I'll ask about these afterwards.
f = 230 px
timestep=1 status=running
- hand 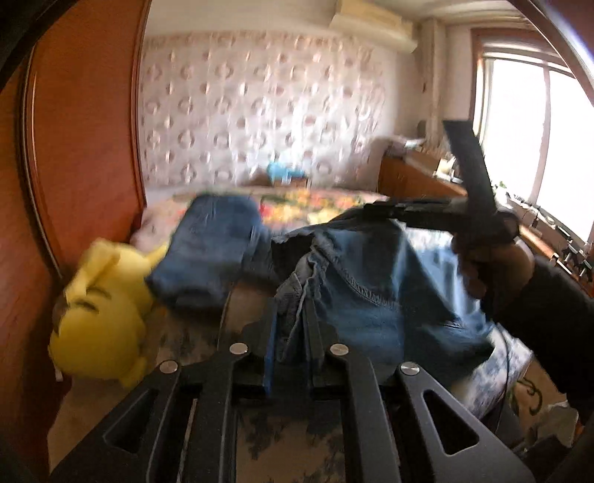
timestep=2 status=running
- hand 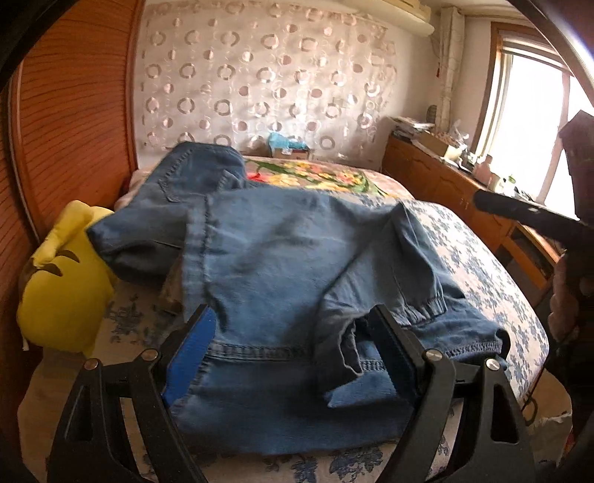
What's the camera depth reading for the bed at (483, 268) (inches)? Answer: 12.5 in
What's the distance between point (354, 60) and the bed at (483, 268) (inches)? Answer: 74.9 in
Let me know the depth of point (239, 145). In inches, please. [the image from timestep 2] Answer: 68.4 in
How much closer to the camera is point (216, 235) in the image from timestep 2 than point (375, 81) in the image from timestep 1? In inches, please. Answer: 55.9 in
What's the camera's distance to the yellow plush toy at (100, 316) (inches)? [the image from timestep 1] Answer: 11.6 in
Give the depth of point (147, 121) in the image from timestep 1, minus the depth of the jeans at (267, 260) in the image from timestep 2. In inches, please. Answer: 49.4 in
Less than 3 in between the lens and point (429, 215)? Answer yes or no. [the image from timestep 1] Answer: no
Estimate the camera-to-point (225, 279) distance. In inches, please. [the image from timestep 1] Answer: 10.0 in
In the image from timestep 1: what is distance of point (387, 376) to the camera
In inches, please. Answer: 2.4 in
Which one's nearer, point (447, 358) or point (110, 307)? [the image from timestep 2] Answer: point (447, 358)
